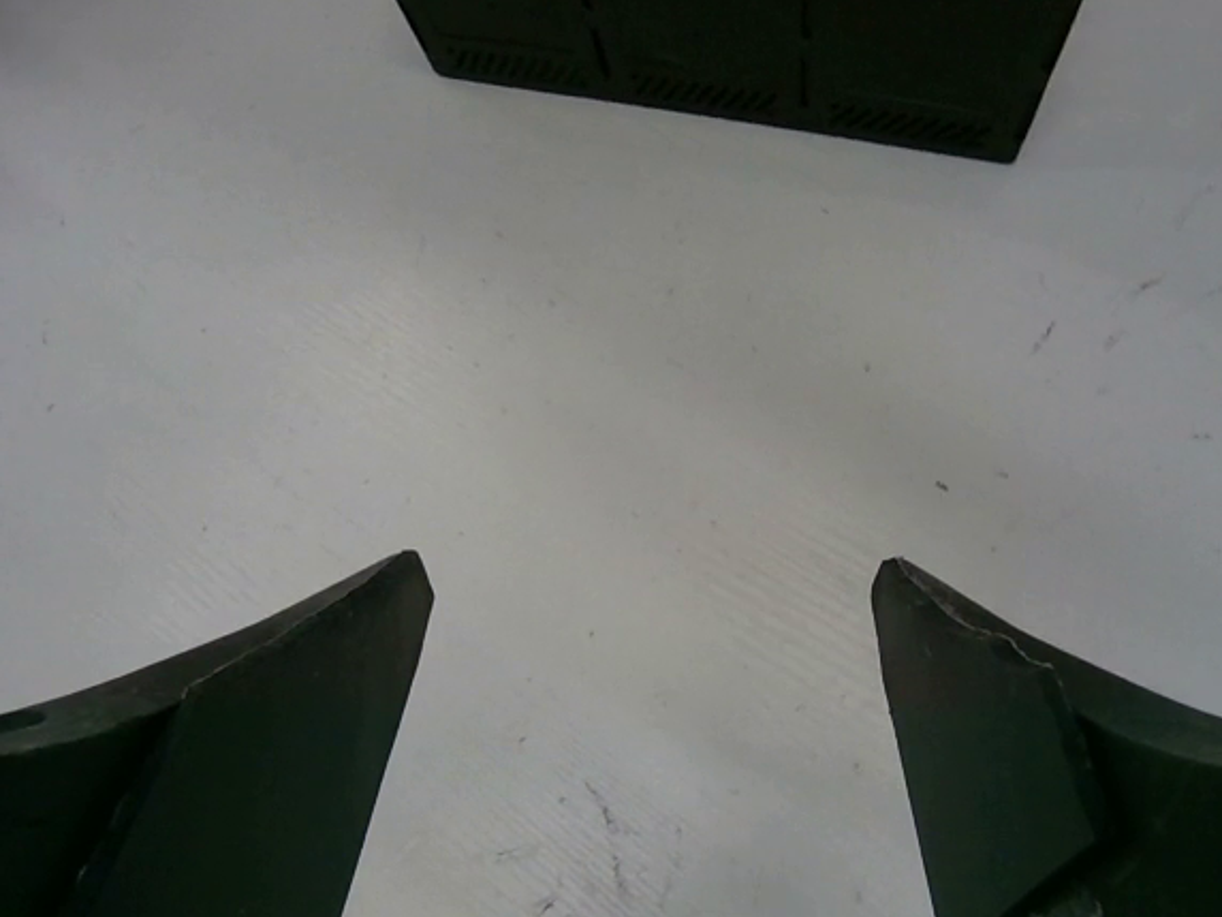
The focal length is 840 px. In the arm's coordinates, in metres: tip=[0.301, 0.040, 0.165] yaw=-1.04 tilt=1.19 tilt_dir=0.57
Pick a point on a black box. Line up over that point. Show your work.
Black box: at (748, 35)
Going straight down, the gripper lands at: (714, 660)
Error right in the image ≈ 0.019 m
Error up in the image ≈ 0.214 m
Image right, in the arm's axes = (cos(yaw), sin(yaw)) = (cos(-1.04), sin(-1.04)) = (0.506, -0.862)
Image up, in the arm's axes = (-sin(yaw), cos(yaw)) = (0.862, 0.506)
Move = error right × image right + error up × image up = 0.019 × (0.506, -0.862) + 0.214 × (0.862, 0.506) = (0.194, 0.092) m
New position = tip + move = (0.301, 0.040) + (0.194, 0.092) = (0.495, 0.132) m
Distance to move = √(0.194² + 0.092²) = 0.215 m
Lined up before the move (within 0.02 m)? 0.215 ≥ 0.02, so no
